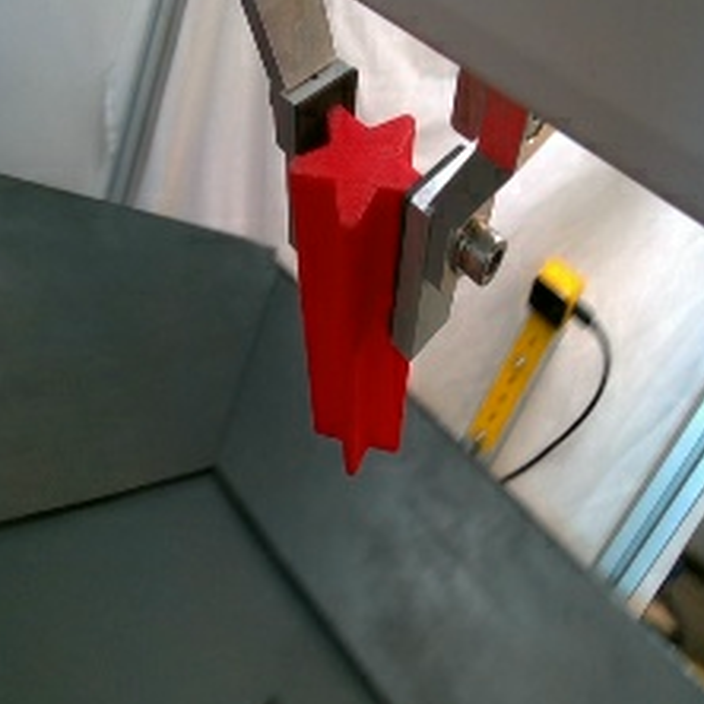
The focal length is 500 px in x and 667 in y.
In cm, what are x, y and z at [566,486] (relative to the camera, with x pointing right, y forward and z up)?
(24.7, 57.7, -11.7)

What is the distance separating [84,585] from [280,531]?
192 mm

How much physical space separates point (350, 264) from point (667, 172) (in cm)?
6.6

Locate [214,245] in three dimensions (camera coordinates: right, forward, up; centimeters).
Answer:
(-16.1, 57.6, 9.3)

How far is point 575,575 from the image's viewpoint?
1.574 ft

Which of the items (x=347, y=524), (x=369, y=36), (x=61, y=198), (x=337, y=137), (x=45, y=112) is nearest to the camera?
(x=337, y=137)

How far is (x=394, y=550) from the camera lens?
0.49m

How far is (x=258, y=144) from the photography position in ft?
2.58

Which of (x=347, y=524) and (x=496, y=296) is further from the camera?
(x=496, y=296)

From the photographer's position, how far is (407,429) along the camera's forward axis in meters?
0.55

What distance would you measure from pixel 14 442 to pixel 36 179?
659mm

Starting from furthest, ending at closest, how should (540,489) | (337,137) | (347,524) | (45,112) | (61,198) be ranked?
(45,112) > (540,489) > (347,524) > (61,198) > (337,137)

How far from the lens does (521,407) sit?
1.946ft

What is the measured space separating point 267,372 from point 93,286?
210 mm

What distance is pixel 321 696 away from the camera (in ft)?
1.36

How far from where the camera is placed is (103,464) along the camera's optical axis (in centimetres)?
43.4

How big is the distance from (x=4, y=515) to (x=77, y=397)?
0.294ft

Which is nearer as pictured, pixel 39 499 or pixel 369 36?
pixel 39 499

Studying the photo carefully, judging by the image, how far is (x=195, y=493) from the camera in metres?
0.51

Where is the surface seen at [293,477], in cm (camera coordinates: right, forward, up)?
(-6.3, 53.2, -10.2)

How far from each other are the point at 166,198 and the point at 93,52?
0.23 m

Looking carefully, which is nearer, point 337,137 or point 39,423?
point 337,137

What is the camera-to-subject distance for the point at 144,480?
1.535 feet
